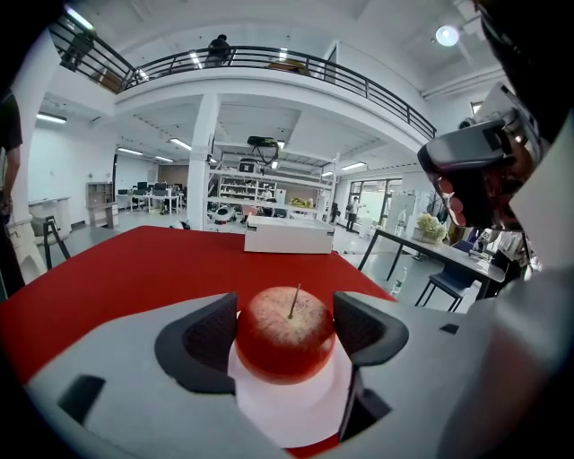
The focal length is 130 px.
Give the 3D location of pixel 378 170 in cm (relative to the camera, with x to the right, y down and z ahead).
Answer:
(370.7, -231.4, 460.7)

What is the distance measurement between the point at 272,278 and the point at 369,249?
1363 mm

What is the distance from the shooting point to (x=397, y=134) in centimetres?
186.7

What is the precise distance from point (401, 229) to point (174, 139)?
5.09 m

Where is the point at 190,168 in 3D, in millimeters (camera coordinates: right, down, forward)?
(-1380, -863, 1611)

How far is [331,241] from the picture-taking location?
0.38 m

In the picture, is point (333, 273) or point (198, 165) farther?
point (198, 165)

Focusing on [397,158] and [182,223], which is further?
[397,158]

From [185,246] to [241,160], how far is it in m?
2.03

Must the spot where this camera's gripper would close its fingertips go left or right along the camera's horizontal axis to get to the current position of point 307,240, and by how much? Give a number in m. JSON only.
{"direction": "right", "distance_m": 0.047}

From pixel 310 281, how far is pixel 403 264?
3159 millimetres

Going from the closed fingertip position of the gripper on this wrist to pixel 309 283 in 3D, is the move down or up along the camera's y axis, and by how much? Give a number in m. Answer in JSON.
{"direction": "down", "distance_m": 0.053}

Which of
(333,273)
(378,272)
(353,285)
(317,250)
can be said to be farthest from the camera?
(378,272)

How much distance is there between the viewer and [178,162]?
15.748ft

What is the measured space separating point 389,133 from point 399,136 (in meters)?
0.30

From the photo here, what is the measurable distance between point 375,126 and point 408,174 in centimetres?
298.4

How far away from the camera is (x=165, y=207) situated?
14.672 feet

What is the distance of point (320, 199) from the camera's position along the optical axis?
222.0 centimetres

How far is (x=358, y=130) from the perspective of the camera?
93.70 inches

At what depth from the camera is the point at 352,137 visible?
2775 millimetres

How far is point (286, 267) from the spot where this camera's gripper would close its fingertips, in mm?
186

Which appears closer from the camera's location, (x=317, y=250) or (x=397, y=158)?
(x=317, y=250)

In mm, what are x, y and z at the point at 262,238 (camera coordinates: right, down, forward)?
(-62, 25, 336)

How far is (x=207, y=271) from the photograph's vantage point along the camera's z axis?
232 mm

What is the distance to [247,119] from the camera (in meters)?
2.60

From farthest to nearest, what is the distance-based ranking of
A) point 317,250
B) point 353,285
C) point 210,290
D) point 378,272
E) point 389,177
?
1. point 389,177
2. point 378,272
3. point 317,250
4. point 353,285
5. point 210,290

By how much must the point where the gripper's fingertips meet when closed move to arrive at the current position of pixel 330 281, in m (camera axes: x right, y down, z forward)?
(0.081, 0.055, 0.149)
